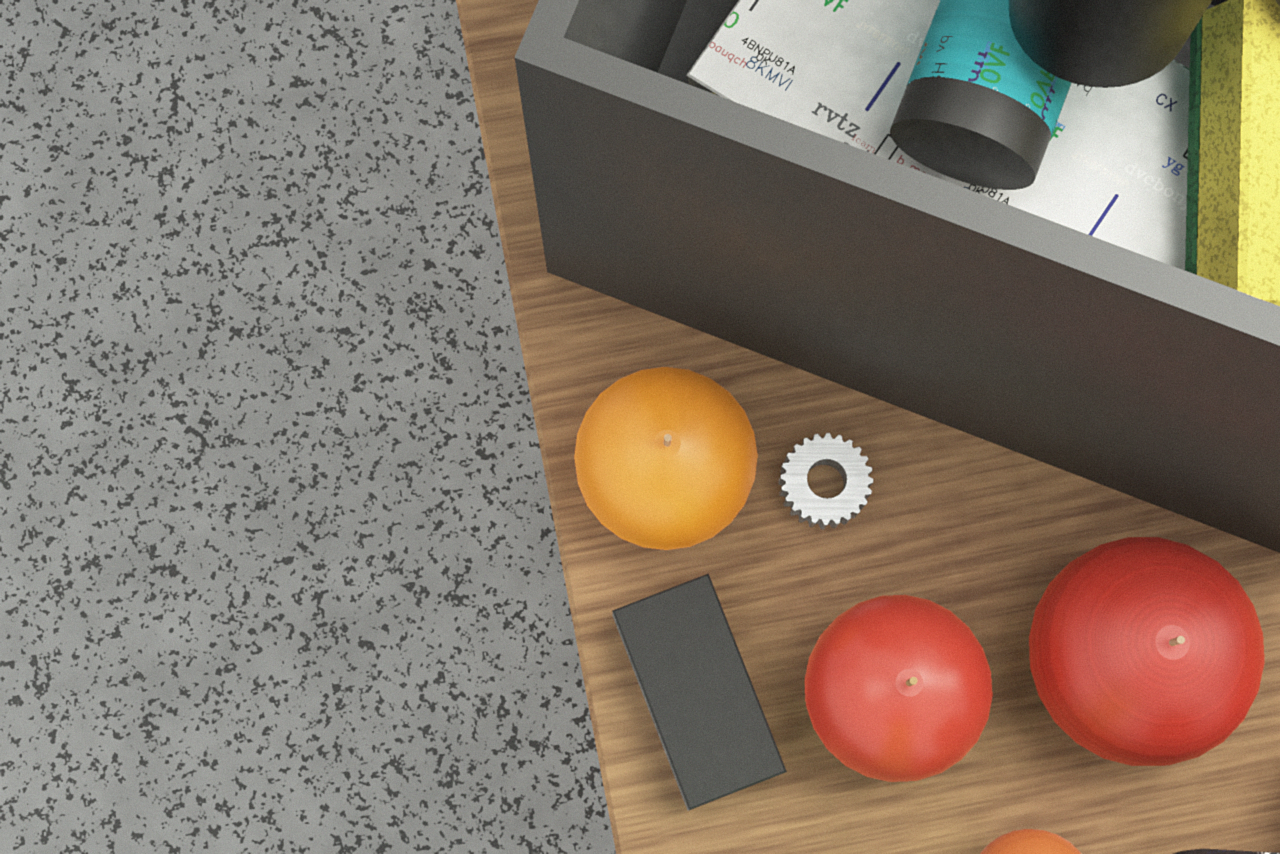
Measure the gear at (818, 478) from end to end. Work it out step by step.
Physical size: about 3.1 cm
Opposite edges: (785, 463), (865, 499)
Size in pixels = sqrt((865 - 785)^2 + (499 - 463)^2) = 88 px
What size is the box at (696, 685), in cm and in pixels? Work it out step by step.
Physical size: about 7.3 cm
Opposite edges: (660, 592), (737, 791)
Size in pixels = sqrt((737 - 660)^2 + (791 - 592)^2) = 213 px
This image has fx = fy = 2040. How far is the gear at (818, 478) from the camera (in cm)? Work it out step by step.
Distance = focal length * physical size / size in pixels = 2040 * 3.1 / 88 = 71.9 cm
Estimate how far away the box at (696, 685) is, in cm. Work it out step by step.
Distance = focal length * physical size / size in pixels = 2040 * 7.3 / 213 = 69.9 cm
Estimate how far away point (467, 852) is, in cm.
159.2
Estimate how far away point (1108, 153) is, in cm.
68.5
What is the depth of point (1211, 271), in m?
0.65
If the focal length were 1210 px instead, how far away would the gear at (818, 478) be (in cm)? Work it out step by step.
Distance = focal length * physical size / size in pixels = 1210 * 3.1 / 88 = 42.6 cm
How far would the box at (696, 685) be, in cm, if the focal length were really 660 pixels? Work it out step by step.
Distance = focal length * physical size / size in pixels = 660 * 7.3 / 213 = 22.6 cm
